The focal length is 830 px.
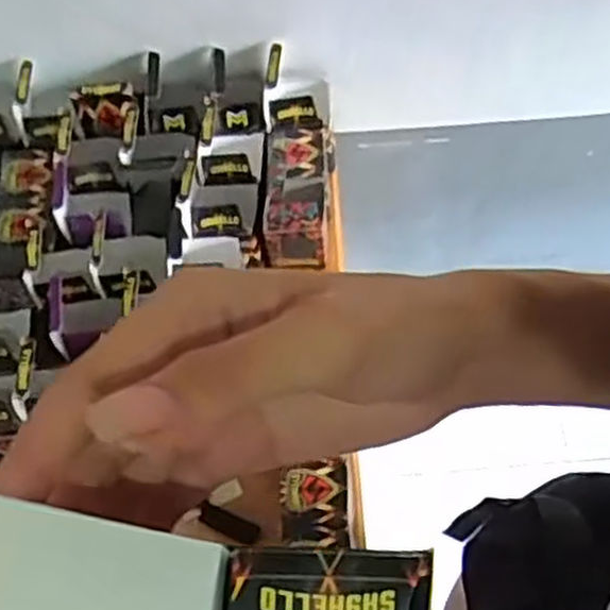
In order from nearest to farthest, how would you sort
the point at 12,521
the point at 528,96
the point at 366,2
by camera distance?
the point at 12,521 < the point at 366,2 < the point at 528,96

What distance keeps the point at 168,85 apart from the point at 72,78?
0.314ft

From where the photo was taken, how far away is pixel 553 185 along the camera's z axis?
108.8 centimetres

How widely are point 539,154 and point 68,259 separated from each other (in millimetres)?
570

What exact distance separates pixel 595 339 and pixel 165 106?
698 millimetres

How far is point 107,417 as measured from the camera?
19.1 cm

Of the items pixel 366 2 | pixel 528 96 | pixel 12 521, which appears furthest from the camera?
pixel 528 96

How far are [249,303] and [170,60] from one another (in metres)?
0.71

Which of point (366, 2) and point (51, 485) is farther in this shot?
point (366, 2)

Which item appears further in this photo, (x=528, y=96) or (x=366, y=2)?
(x=528, y=96)

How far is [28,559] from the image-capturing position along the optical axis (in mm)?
201

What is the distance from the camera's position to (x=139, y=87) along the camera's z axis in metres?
0.92

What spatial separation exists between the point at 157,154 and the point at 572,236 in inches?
23.91

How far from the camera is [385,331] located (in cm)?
23.7

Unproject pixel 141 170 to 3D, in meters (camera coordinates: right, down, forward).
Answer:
(-0.153, -0.125, 0.844)

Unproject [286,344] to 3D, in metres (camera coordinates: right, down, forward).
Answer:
(-0.004, 0.011, 0.219)

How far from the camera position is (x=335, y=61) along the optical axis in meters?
0.92

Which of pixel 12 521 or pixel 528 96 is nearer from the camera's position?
pixel 12 521

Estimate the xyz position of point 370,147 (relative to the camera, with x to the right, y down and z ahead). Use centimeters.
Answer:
(8.2, -18.5, 102.5)

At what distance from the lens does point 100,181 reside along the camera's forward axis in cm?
88.3

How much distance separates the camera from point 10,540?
200mm

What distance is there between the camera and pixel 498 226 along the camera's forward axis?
45.75 inches

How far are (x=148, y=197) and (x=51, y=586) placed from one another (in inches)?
28.37
